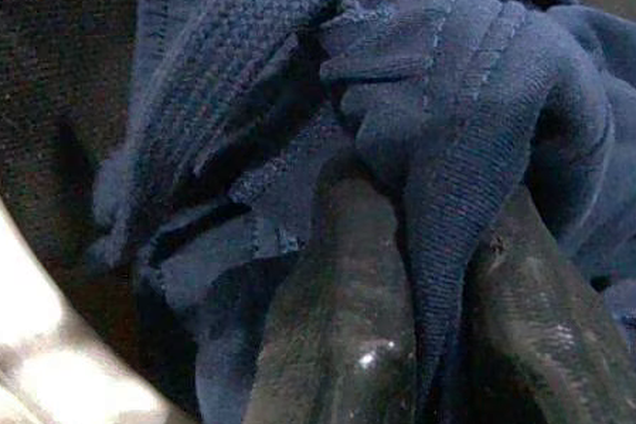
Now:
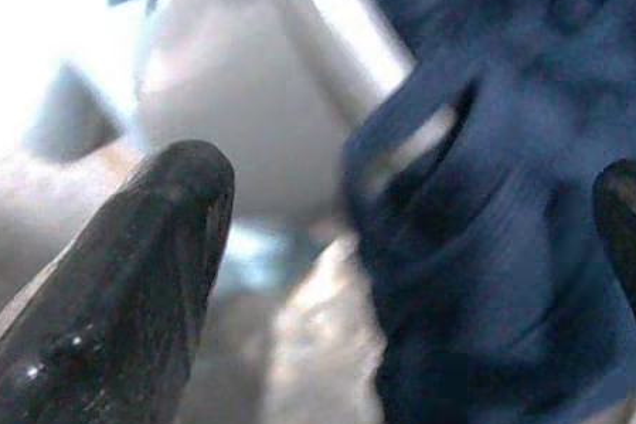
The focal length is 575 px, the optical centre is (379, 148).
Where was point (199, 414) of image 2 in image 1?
out of view
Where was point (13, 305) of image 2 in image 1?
on the gripper
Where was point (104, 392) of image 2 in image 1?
on the gripper
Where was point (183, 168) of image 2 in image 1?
on the gripper
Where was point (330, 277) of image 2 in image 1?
hidden
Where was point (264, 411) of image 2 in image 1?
out of view
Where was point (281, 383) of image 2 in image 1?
out of view
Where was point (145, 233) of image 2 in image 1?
on the gripper
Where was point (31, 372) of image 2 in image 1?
on the gripper
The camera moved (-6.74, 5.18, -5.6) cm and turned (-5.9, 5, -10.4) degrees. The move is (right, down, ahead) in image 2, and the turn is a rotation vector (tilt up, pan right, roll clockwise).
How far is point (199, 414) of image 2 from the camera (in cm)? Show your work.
Match in image 1: out of view, so can't triangulate
Depth by eye ~ 66.0 cm
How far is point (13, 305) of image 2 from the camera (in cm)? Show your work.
Match in image 1: it moves with the camera, so can't triangulate
Depth by eye ~ 6.3 cm
